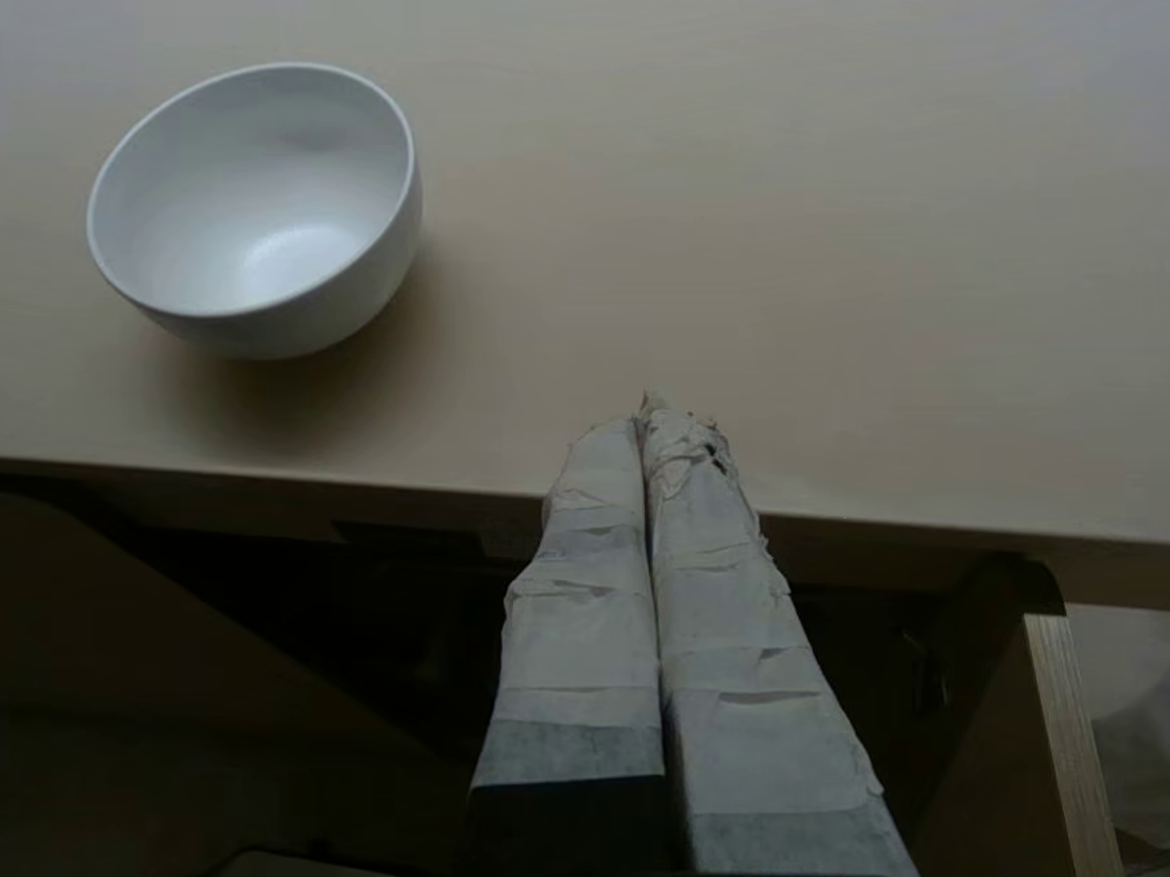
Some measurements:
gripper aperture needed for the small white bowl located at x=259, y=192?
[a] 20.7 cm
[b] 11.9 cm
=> b
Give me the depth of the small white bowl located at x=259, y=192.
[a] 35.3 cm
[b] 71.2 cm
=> a
